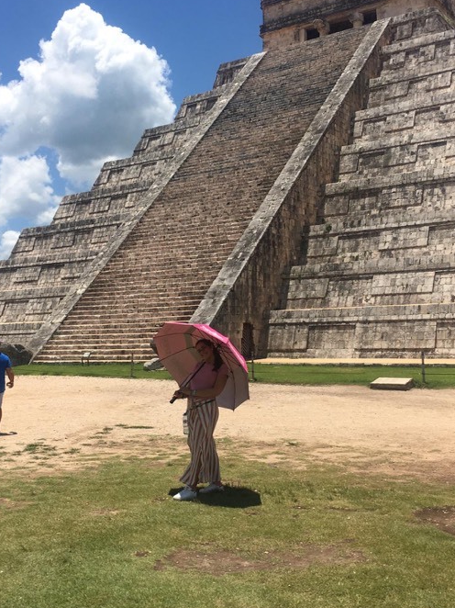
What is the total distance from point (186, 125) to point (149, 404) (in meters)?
22.2

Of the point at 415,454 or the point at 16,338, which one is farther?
the point at 16,338

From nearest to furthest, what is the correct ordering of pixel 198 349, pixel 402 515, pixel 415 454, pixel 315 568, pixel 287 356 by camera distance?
pixel 315 568 < pixel 402 515 < pixel 198 349 < pixel 415 454 < pixel 287 356

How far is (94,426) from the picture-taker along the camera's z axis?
9747 mm

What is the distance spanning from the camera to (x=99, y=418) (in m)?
10.5

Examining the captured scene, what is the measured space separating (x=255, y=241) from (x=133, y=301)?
4.34 meters

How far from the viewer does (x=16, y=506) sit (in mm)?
5432

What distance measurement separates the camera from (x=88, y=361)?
19.1 meters

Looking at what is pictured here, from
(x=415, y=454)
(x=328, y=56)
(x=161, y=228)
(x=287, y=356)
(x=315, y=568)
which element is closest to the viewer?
(x=315, y=568)

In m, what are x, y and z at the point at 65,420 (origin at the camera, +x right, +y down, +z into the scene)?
(-2.54, 1.82, 10.34)

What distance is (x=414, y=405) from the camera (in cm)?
1116

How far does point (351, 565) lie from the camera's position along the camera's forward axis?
159 inches

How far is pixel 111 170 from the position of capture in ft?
105

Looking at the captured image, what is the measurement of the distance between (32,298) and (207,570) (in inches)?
935

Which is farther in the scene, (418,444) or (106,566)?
(418,444)

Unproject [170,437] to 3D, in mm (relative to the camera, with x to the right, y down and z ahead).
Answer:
(-773, 1795, 8898)

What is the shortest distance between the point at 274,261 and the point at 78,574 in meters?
16.9

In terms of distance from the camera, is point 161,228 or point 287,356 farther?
point 161,228

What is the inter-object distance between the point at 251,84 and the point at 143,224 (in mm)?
9908

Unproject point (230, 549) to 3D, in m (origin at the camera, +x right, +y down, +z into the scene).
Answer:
(0.02, 1.63, 4.41)

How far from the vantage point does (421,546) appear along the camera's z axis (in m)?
4.32

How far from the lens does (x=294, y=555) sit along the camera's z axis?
4.28 m

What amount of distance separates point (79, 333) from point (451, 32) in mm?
17627
